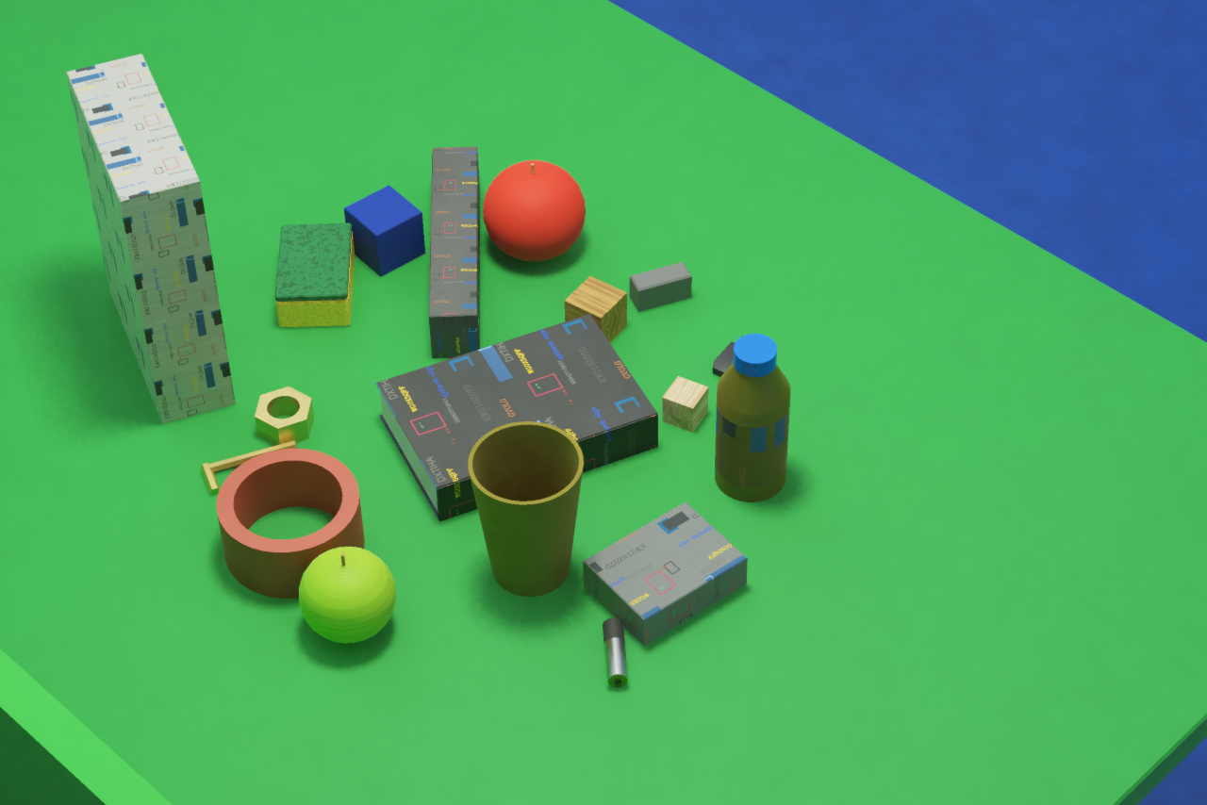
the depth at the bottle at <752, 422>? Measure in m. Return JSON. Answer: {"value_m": 1.77}
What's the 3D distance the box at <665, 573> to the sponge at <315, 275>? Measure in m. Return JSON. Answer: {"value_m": 0.40}
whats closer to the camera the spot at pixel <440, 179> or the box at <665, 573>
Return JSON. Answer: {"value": "box at <665, 573>"}
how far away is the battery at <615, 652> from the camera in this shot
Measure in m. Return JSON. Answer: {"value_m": 1.71}
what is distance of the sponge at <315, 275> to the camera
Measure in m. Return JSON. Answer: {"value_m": 1.95}
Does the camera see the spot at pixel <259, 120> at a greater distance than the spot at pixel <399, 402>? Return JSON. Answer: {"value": true}
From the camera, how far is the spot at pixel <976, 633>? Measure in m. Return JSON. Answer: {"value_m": 1.73}
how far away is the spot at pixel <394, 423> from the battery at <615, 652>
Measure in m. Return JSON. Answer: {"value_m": 0.27}
